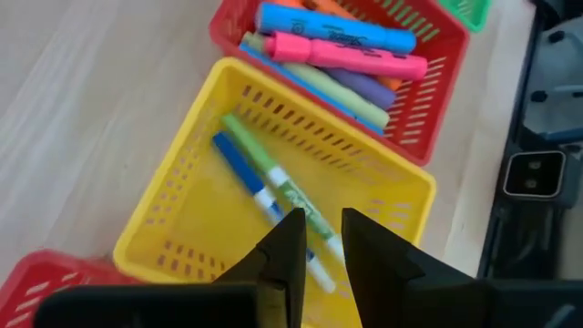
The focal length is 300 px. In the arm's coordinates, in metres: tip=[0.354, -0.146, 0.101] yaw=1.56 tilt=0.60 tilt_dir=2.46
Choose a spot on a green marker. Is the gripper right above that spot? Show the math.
Green marker: at (265, 164)
Going straight down, the gripper lands at: (251, 210)
Offset right in the picture ~ 0.001 m
Offset up in the picture ~ 0.028 m
Picture right, in the arm's axes = (cos(yaw), sin(yaw)) = (cos(1.56), sin(1.56)) = (0.011, 1.000)
Picture up, in the arm's axes = (-sin(yaw), cos(yaw)) = (-1.000, 0.011)
Move = offset right * picture right + offset up * picture up = 0.001 * (0.011, 1.000) + 0.028 * (-1.000, 0.011) = (-0.028, 0.001) m
Target = tip + move = (0.354, -0.146) + (-0.028, 0.001) = (0.326, -0.145) m
Length of the move = sqrt((-0.028)**2 + 0.001**2) = 0.028 m
Lined up (within 0.02 m)? 0.028 >= 0.02, so no
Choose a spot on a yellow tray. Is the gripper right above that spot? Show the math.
Yellow tray: at (183, 155)
Going straight down, the gripper lands at: (251, 210)
Offset right in the picture ~ -0.047 m
Offset up in the picture ~ 0.029 m
Picture right, in the arm's axes = (cos(yaw), sin(yaw)) = (cos(1.56), sin(1.56)) = (0.011, 1.000)
Picture up, in the arm's axes = (-sin(yaw), cos(yaw)) = (-1.000, 0.011)
Move = offset right * picture right + offset up * picture up = -0.047 * (0.011, 1.000) + 0.029 * (-1.000, 0.011) = (-0.030, -0.047) m
Target = tip + move = (0.354, -0.146) + (-0.030, -0.047) = (0.324, -0.193) m
Length of the move = sqrt((-0.030)**2 + (-0.047)**2) = 0.056 m
Lined up (within 0.02 m)? 0.056 >= 0.02, so no
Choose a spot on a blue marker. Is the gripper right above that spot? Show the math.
Blue marker: at (241, 169)
Going straight down, the gripper lands at: (251, 210)
Offset right in the picture ~ -0.011 m
Offset up in the picture ~ 0.026 m
Picture right, in the arm's axes = (cos(yaw), sin(yaw)) = (cos(1.56), sin(1.56)) = (0.011, 1.000)
Picture up, in the arm's axes = (-sin(yaw), cos(yaw)) = (-1.000, 0.011)
Move = offset right * picture right + offset up * picture up = -0.011 * (0.011, 1.000) + 0.026 * (-1.000, 0.011) = (-0.026, -0.011) m
Target = tip + move = (0.354, -0.146) + (-0.026, -0.011) = (0.328, -0.157) m
Length of the move = sqrt((-0.026)**2 + (-0.011)**2) = 0.028 m
Lined up (within 0.02 m)? 0.028 >= 0.02, so no
